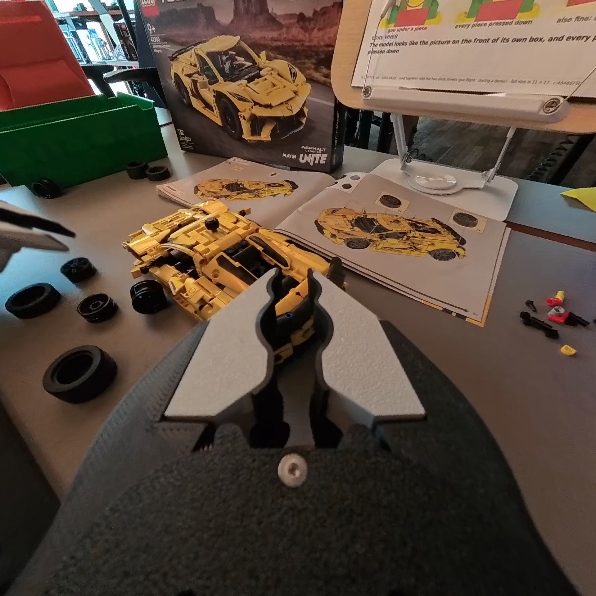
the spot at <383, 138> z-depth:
153.0 centimetres
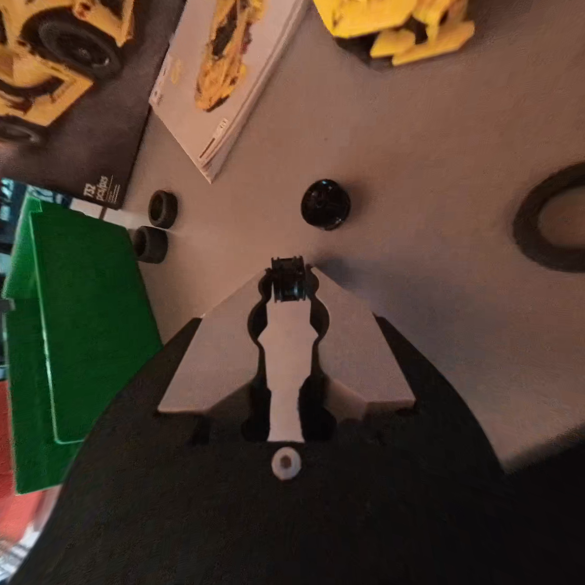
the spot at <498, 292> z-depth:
11.7 centimetres
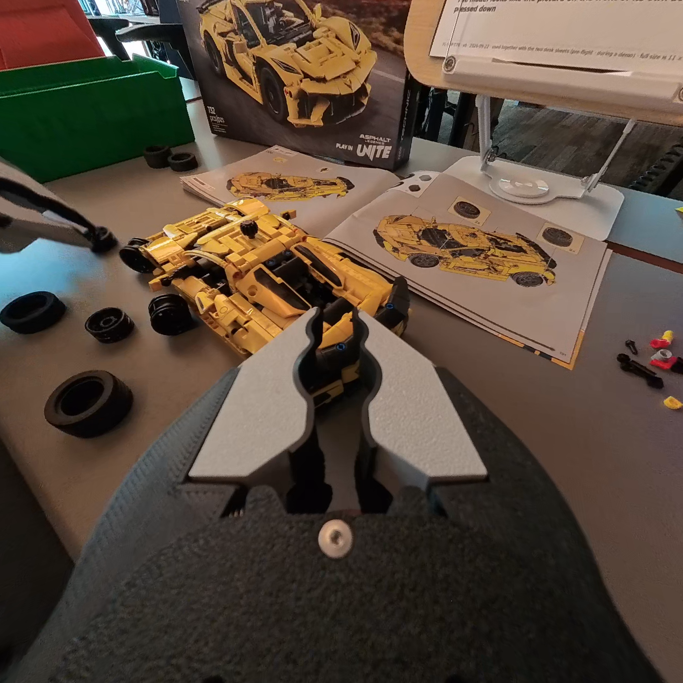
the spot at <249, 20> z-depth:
40.3 centimetres
